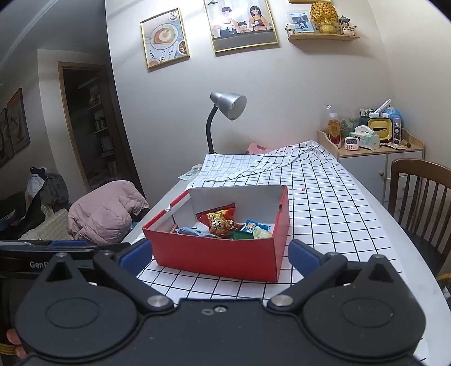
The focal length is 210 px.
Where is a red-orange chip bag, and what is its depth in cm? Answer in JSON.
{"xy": [224, 212], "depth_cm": 52.3}
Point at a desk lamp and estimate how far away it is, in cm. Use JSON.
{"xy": [230, 103], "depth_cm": 90.5}
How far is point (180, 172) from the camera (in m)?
1.41
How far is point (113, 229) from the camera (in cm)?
101.0
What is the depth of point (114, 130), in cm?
261.9
